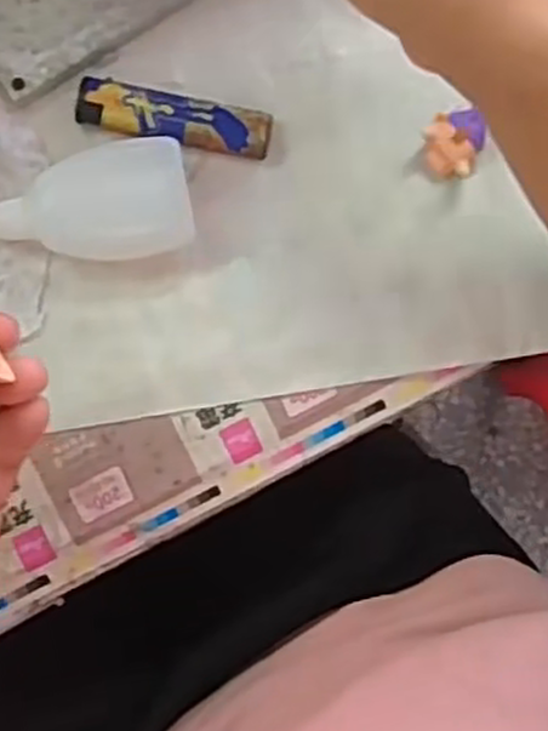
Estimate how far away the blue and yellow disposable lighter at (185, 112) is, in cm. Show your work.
Opposite edges: (77, 97), (270, 140)
True size ≈ 8.2 cm
Size in pixels = √((270 - 77)² + (140 - 97)²) = 198 px
Focal length ≈ 920 px
Depth = focal length · true size / size in pixels = 920 · 8.2 / 198 = 38.1 cm
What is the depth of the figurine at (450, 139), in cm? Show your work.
Opposite edges: (454, 110), (454, 178)
True size ≈ 2.9 cm
Size in pixels = 178 - 110 = 68 px
Depth = focal length · true size / size in pixels = 920 · 2.9 / 68 = 39.2 cm
